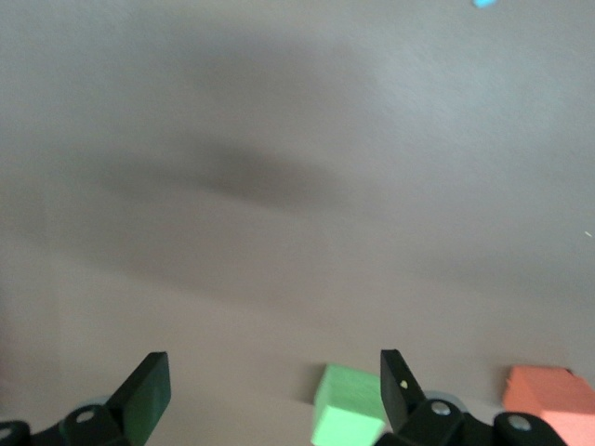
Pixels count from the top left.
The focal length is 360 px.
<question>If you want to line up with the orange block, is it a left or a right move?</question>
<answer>right</answer>
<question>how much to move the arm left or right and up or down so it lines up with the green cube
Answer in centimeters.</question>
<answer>right: 6.2 cm, then down: 14.4 cm</answer>
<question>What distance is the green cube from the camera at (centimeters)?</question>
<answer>36.6 cm</answer>
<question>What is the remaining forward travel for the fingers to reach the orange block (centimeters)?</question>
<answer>16.9 cm</answer>
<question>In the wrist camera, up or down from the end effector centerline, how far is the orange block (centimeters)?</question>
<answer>down: 12.8 cm</answer>
